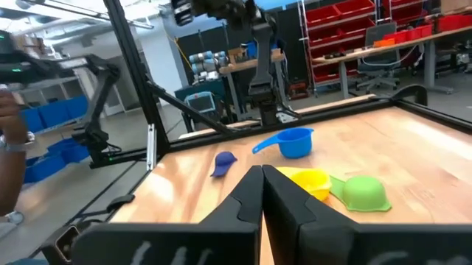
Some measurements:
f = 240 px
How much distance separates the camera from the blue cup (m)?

That's 0.522m.

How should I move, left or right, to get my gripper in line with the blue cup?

Right, judging by the image.

